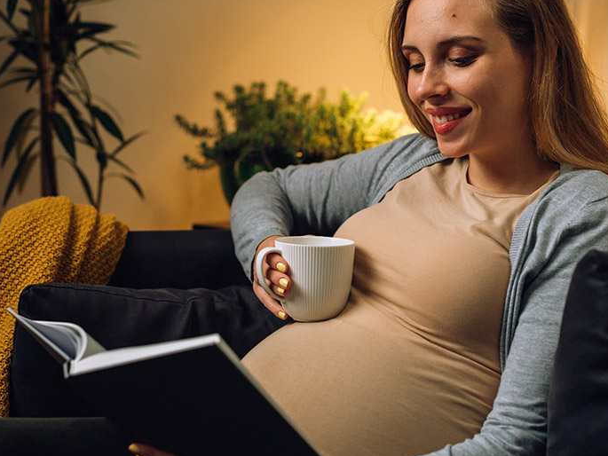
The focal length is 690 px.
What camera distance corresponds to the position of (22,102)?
211cm

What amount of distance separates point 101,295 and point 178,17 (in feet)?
5.06

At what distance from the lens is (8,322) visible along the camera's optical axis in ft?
3.52

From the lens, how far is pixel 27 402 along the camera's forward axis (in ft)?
3.37

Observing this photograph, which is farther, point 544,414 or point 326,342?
point 326,342

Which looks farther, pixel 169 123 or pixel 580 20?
pixel 169 123

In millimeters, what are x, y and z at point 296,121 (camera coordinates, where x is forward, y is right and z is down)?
(1750, -21, -273)

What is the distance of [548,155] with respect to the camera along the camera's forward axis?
38.7 inches

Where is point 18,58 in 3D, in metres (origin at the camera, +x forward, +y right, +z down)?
(2.13, -0.90, -0.53)

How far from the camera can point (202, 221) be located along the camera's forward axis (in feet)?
8.42

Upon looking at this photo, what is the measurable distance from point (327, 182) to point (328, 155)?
1.53 ft

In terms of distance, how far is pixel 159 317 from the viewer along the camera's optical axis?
1.08m

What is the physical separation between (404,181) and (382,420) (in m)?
0.44

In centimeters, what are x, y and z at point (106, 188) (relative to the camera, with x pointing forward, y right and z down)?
(233, -68, -14)

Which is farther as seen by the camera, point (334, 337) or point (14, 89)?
point (14, 89)

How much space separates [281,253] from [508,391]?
0.34 metres

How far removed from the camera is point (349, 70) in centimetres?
273

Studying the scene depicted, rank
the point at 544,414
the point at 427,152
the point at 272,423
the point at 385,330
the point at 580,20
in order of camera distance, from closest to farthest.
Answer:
the point at 272,423 → the point at 544,414 → the point at 385,330 → the point at 427,152 → the point at 580,20

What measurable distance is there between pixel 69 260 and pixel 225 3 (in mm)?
1545

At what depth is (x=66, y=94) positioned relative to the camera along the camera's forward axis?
2052 millimetres

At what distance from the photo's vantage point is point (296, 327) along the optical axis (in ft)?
3.14

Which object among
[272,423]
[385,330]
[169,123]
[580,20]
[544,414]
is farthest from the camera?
[169,123]

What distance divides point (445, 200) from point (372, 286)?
0.59 ft
